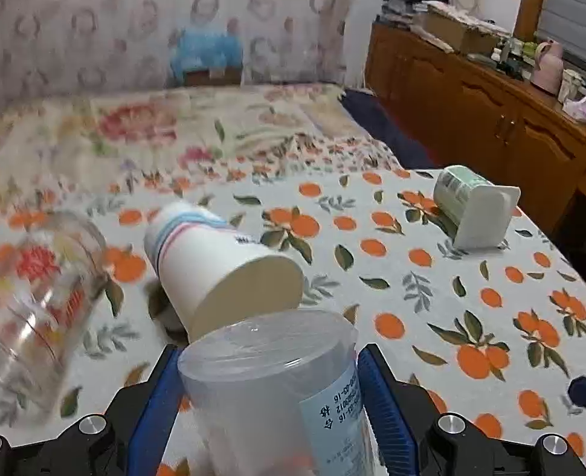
<question>If you measured from the camera, would the surface at [556, 348] or the surface at [254, 424] be closer?</question>
<answer>It's the surface at [254, 424].</answer>
<question>In this photo, does the surface at [346, 48] lie less than 5 m from the point the shot was taken from?</question>
<answer>yes</answer>
<question>The surface at [556, 348] is how far from the surface at [334, 360]?</question>
<answer>It comes to 0.247 m.</answer>
<question>In this picture, how far from the camera is the surface at [334, 360]?</question>
<answer>About 0.095 m from the camera.</answer>
